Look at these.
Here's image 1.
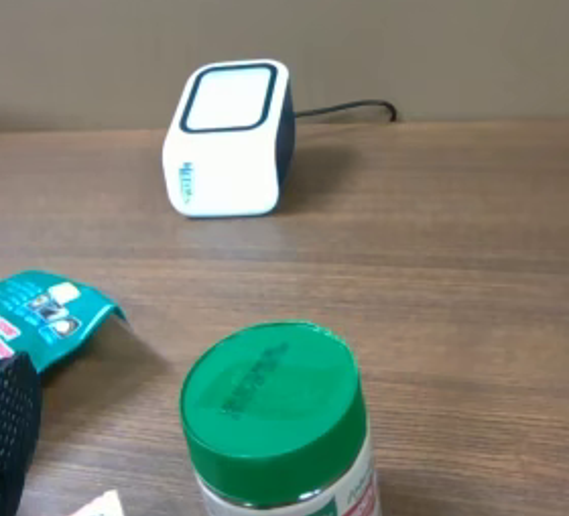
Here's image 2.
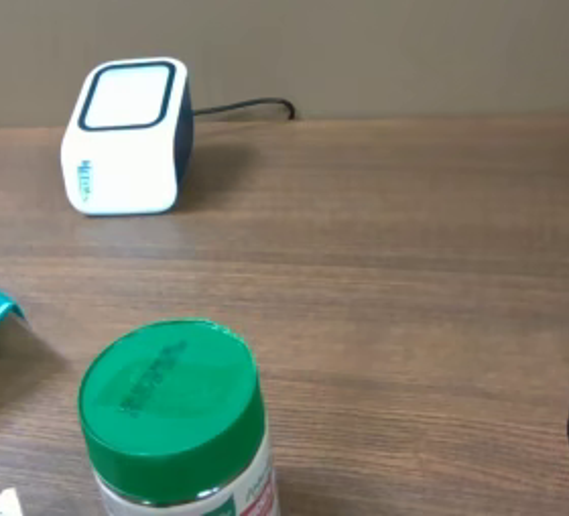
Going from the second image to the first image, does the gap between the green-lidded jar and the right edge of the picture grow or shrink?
shrink
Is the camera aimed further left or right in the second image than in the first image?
right
